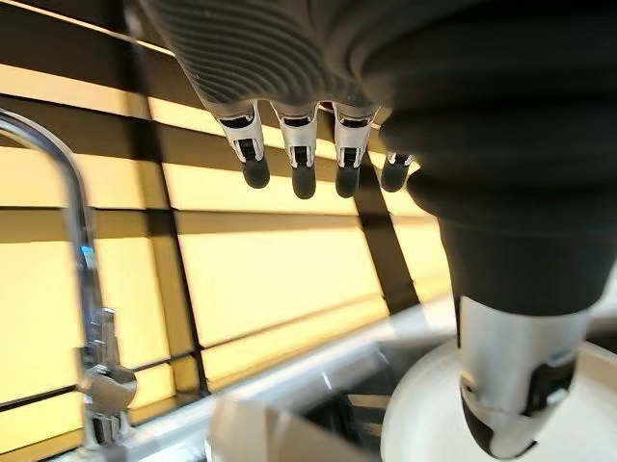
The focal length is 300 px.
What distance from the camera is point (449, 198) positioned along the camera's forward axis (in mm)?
69

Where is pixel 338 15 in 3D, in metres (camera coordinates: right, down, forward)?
(0.005, -0.043, 0.057)

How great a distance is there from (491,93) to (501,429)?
0.098 meters

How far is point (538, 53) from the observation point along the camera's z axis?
48 mm

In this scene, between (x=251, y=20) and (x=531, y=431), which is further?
(x=531, y=431)

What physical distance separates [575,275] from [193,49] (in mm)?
104

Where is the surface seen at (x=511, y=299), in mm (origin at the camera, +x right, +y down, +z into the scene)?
(52, 14, 79)

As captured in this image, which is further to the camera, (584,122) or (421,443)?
(421,443)

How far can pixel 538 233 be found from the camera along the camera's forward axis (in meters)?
0.061

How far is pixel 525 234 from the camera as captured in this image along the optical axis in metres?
0.063

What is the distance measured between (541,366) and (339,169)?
12.4cm

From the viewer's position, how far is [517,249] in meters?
0.069

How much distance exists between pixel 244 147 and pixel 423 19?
10.6 cm

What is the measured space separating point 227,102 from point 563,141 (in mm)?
83

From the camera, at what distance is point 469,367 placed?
0.098m

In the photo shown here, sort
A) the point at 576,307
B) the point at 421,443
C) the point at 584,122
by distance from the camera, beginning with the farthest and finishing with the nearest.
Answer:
the point at 421,443
the point at 576,307
the point at 584,122

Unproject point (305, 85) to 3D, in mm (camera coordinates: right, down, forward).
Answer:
(-2, -43, 80)

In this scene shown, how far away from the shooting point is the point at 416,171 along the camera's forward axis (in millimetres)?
76

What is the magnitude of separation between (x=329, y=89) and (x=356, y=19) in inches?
1.02

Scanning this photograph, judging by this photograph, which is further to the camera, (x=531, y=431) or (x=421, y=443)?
(x=421, y=443)

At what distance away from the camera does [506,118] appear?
0.053 metres

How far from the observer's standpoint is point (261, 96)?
8.6 cm

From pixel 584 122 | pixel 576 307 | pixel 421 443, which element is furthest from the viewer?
pixel 421 443
